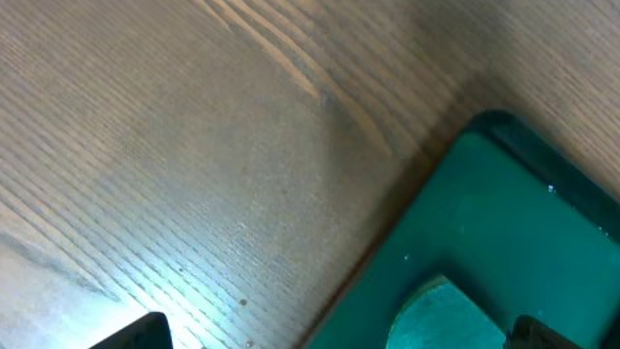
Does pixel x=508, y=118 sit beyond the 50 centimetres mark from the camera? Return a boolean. false
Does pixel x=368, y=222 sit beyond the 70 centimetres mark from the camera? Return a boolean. false
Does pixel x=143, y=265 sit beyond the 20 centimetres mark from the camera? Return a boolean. true
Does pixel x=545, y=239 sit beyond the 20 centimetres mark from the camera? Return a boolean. true
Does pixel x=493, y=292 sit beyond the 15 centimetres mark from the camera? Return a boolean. true
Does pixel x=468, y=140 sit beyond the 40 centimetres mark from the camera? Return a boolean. false
